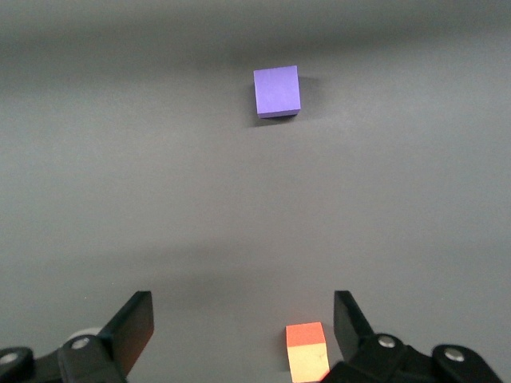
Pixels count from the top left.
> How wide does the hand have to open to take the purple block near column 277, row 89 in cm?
6.0
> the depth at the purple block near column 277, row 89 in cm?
43.2
